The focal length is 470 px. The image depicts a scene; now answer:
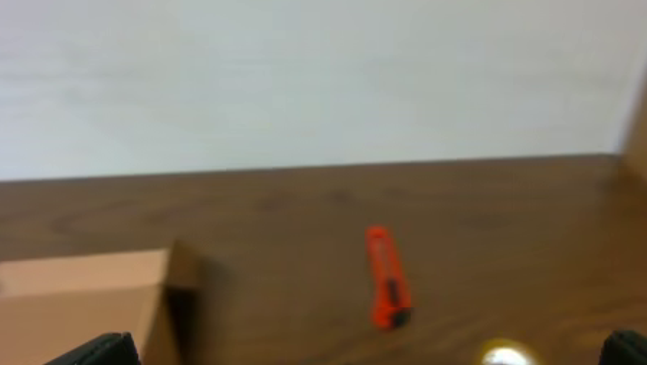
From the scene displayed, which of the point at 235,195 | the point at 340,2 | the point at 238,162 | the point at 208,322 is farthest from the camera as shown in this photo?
the point at 238,162

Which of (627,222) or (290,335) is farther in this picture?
(627,222)

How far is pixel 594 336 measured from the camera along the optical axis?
0.41 metres

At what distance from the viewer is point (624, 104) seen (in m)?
0.68

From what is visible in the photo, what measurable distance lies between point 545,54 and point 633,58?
5.51 inches

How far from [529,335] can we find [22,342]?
0.42 metres

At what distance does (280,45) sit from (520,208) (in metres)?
0.37

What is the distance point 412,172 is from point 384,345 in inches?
12.28

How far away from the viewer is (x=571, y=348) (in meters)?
0.41

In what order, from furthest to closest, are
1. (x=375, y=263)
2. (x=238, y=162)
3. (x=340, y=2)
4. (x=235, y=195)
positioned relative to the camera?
(x=238, y=162), (x=235, y=195), (x=340, y=2), (x=375, y=263)

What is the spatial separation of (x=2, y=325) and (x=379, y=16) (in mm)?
487

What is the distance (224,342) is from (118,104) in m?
0.34

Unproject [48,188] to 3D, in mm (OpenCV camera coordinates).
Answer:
(-356, 8, 634)

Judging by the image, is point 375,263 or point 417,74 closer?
point 375,263

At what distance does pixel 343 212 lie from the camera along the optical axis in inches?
23.09

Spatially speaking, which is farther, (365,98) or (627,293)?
(365,98)

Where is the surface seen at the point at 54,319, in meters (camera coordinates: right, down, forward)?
(-0.194, 0.099, 0.350)

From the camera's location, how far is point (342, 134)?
0.66m

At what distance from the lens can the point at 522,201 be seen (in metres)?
0.61

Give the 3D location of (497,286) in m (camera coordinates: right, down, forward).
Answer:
(0.183, 0.109, 0.473)

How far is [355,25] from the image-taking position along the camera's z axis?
582 mm

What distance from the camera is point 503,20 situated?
598 mm

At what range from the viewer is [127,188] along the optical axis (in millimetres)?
634
